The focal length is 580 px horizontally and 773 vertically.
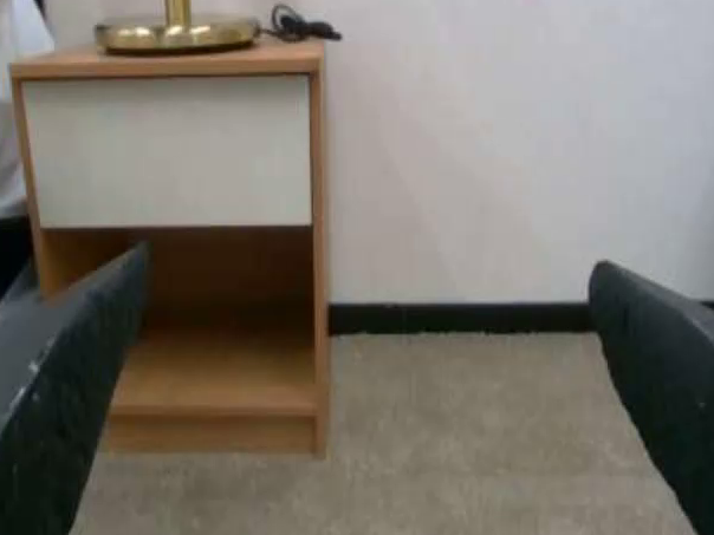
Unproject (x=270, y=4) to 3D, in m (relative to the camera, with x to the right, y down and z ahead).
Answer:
(-0.154, -0.348, 1.012)

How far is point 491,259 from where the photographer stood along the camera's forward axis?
44.62 inches

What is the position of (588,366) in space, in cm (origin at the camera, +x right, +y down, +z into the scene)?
(42.0, 13.7, 107.3)

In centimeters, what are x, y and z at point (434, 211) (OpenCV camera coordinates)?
(14.5, -7.8, 110.7)

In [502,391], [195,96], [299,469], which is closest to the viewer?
[195,96]

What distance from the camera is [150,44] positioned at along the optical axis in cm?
73.2

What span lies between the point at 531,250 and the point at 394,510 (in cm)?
52.8

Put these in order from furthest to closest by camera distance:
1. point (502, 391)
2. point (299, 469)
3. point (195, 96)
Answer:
point (502, 391) > point (299, 469) > point (195, 96)

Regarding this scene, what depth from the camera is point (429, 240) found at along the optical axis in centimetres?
112.1

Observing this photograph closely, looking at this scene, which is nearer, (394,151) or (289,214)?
(289,214)

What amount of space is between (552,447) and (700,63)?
591 mm

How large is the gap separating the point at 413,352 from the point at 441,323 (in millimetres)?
90

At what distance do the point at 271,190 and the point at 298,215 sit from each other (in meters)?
0.04

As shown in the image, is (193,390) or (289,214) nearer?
(289,214)

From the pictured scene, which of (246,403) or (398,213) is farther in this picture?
(398,213)

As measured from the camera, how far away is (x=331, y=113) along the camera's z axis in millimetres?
1059

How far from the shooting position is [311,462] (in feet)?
2.79

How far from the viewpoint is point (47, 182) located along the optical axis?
73.4 centimetres

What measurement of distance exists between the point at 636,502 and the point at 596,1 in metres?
0.63

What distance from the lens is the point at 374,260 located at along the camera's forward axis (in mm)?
1128

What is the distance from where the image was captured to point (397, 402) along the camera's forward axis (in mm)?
976

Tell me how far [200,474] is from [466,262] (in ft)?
1.93

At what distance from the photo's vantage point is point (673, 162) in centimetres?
109.6
